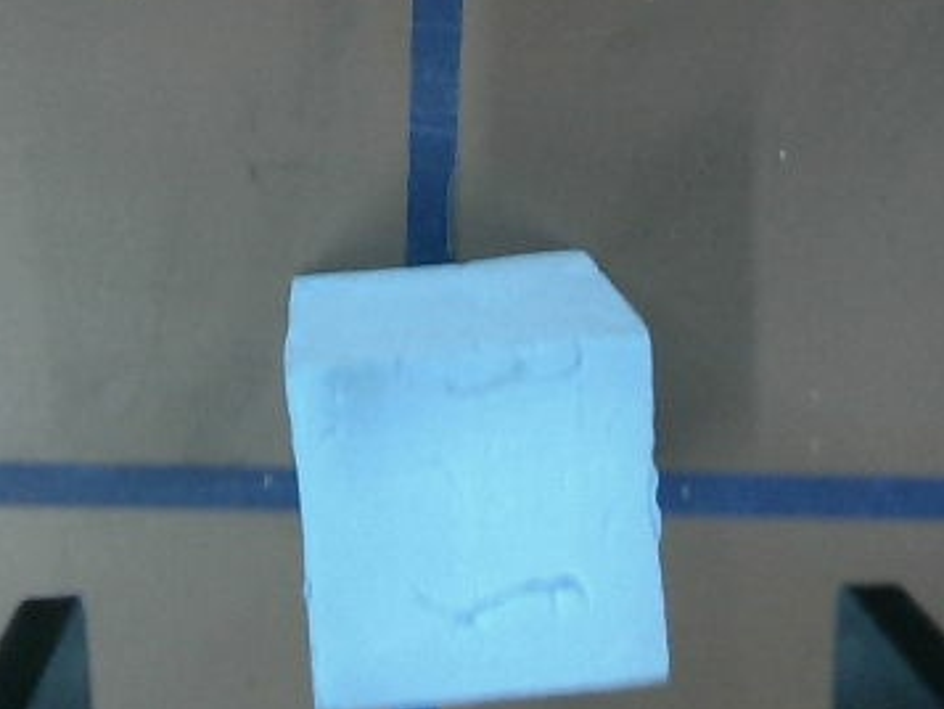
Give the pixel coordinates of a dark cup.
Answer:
not in the image
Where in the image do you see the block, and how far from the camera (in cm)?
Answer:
(474, 482), 19.6 cm
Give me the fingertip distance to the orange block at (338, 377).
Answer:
not in the image
